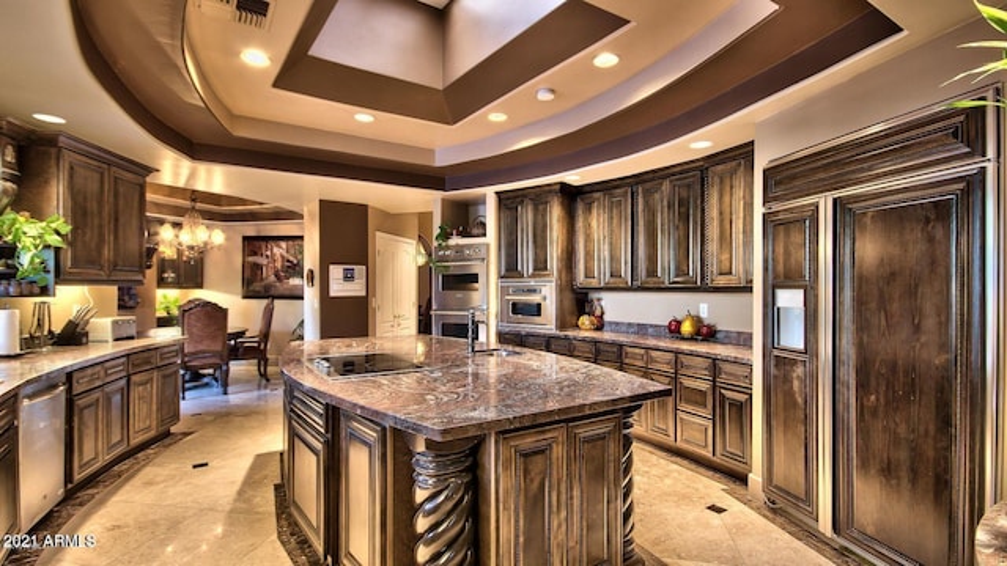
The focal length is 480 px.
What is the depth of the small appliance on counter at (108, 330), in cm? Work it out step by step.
Opposite edges: (87, 330), (137, 327)
True size ~ 38.9 cm
Size in the image = sqrt((137 - 87)**2 + (330 - 327)**2) = 50 px
Distance = focal length * true size / size in the image = 480 * 38.9 / 50 = 373.4 cm
